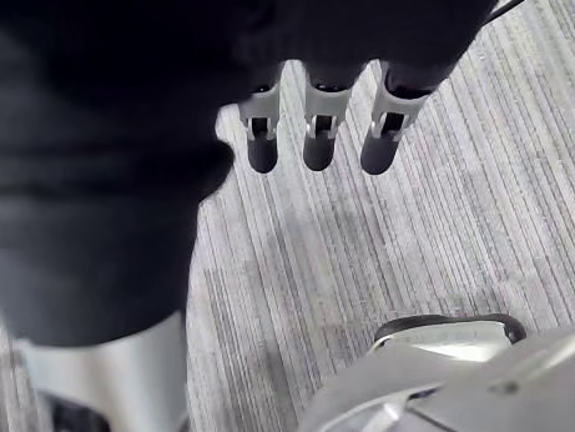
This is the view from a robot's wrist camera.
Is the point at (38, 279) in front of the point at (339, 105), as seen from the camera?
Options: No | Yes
Yes
